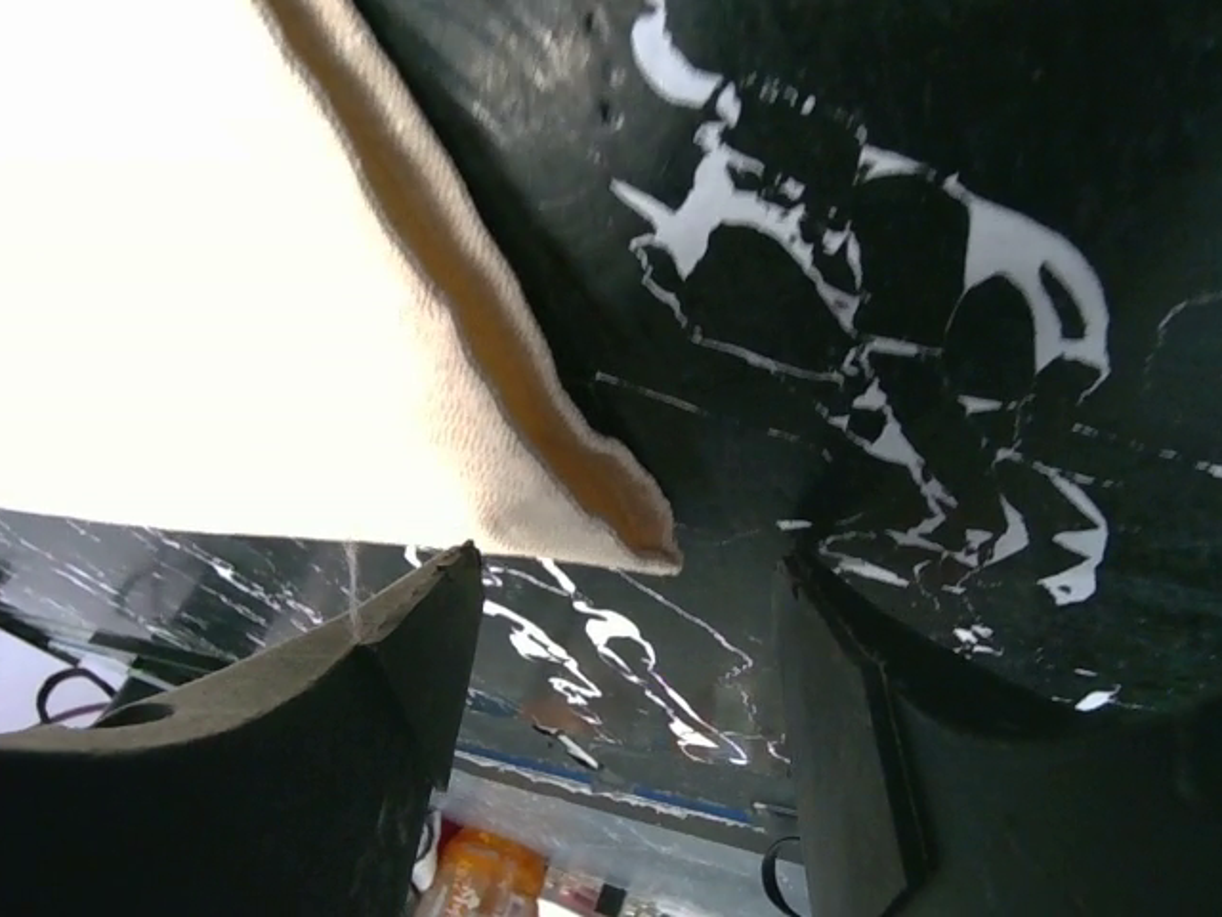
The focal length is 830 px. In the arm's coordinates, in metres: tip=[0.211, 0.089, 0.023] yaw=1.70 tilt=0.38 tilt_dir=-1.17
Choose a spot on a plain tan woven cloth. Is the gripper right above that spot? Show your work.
Plain tan woven cloth: pixel (199, 333)
Where the gripper would land: (631, 540)
Gap right in the picture ≈ -0.084 m
Gap up in the picture ≈ 0.024 m
Picture right, in the arm's axes = (cos(yaw), sin(yaw)) = (cos(1.70), sin(1.70)) = (-0.129, 0.992)
Picture up, in the arm's axes = (-sin(yaw), cos(yaw)) = (-0.992, -0.129)
Move = gap right × picture right + gap up × picture up = -0.084 × (-0.129, 0.992) + 0.024 × (-0.992, -0.129) = (-0.013, -0.086) m
Goal = tip + move = (0.211, 0.089) + (-0.013, -0.086) = (0.198, 0.003) m
Distance to move = √((-0.013)² + (-0.086)²) = 0.087 m
Lined up (within 0.02 m)? 0.087 ≥ 0.02, so no
